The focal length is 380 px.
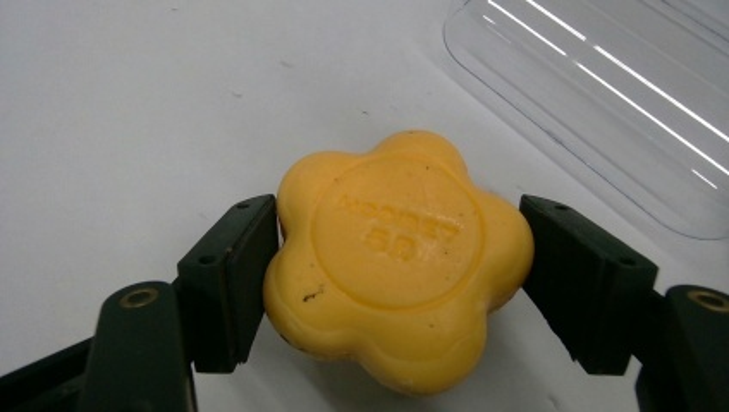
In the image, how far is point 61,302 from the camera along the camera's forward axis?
0.106m

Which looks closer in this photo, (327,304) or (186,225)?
(327,304)

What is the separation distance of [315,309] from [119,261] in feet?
0.252

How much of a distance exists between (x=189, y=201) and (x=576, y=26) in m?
0.166

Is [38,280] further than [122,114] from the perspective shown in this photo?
No

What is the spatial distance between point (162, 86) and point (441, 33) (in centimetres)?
10.8

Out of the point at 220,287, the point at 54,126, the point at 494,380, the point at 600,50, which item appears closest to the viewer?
the point at 220,287

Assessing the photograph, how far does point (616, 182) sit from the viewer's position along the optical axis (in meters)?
0.130

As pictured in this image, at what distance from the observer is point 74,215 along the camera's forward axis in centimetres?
11.6

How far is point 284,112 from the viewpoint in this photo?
0.437 feet

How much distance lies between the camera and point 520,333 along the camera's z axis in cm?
11.0

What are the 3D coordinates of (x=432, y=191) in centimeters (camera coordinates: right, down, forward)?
(1.3, -0.3, 7.3)

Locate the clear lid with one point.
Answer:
[602, 103]

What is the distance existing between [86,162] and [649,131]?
0.199 metres

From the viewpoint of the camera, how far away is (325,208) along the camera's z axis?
0.074 m

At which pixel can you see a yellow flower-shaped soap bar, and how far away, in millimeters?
[399,258], 70 millimeters

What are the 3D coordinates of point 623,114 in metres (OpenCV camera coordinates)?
(0.098, -0.035, 0.140)

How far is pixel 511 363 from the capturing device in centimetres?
10.7

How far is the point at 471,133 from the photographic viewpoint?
0.439 feet
